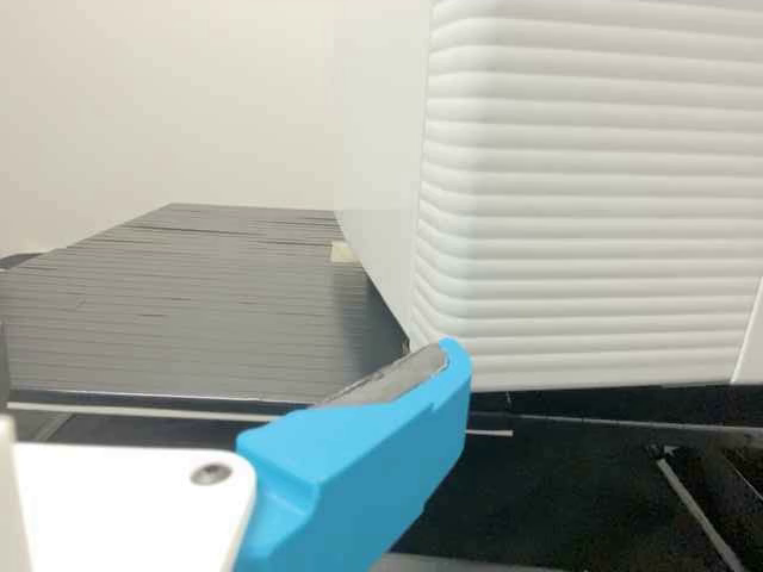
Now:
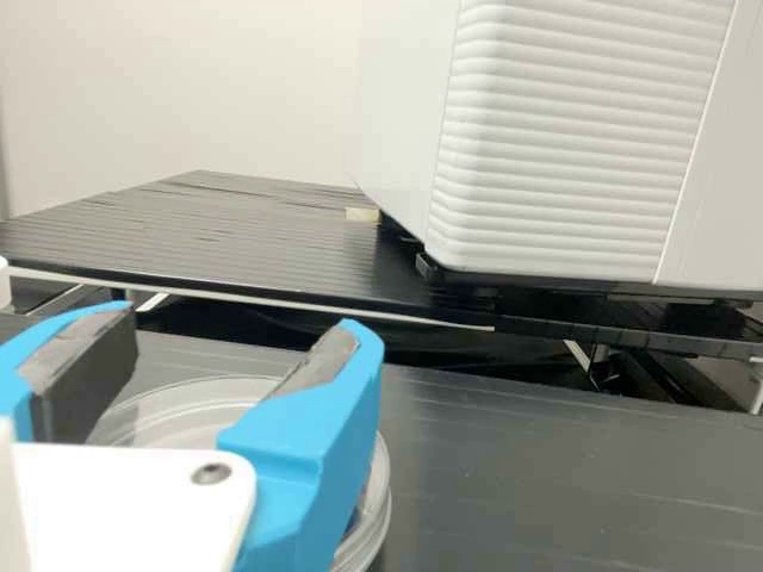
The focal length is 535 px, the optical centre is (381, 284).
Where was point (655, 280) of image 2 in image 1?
[734, 379]
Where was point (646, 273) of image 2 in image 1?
[720, 371]
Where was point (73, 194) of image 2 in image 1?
[42, 236]
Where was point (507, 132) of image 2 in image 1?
[514, 204]
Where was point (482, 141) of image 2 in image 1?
[478, 218]
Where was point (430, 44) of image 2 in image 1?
[402, 72]
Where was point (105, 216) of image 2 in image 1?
[39, 289]
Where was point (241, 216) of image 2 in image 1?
[205, 270]
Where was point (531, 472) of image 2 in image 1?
out of view
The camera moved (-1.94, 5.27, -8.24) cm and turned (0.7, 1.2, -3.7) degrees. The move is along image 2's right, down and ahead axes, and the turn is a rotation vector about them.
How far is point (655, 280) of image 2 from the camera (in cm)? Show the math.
Match in image 1: (734, 379)
Lens distortion: small
Without the rotation = (734, 379) rotated by (-0.7, -1.2, 3.7) degrees = (712, 406)
Shift in y = 406 - 280 = 126 px
Pixels from centre = 406 - 284 = 122 px
Depth = (focal length * move down - pixels from centre * move ahead) / shift = (535 * 5.27 - 122 * (-8.24)) / 126 = (2819.45 - (-1005.28)) / 126 = 3824.73 / 126 = 30.4 cm
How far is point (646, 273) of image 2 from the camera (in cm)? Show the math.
Match in image 1: (720, 371)
Lens distortion: small
Without the rotation = (720, 371) rotated by (-0.7, -1.2, 3.7) degrees = (699, 398)
Shift in y = 398 - 273 = 125 px
Pixels from centre = 398 - 284 = 114 px
Depth = (focal length * move down - pixels from centre * move ahead) / shift = (535 * 5.27 - 114 * (-8.24)) / 125 = (2819.45 - (-939.36)) / 125 = 3758.81 / 125 = 30.1 cm
